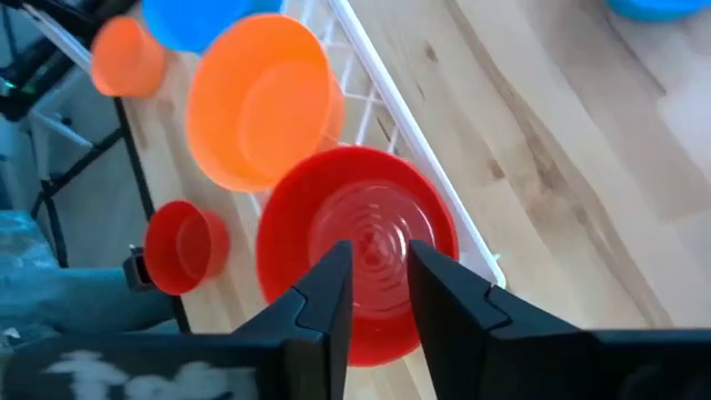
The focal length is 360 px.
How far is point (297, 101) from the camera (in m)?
0.262
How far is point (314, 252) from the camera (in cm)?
25.0
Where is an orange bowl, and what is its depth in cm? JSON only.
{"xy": [264, 115], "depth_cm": 27.6}
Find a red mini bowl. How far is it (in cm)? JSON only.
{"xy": [186, 250], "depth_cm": 50.6}
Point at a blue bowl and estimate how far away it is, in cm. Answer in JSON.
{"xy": [186, 22], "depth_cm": 30.6}
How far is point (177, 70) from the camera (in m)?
0.544
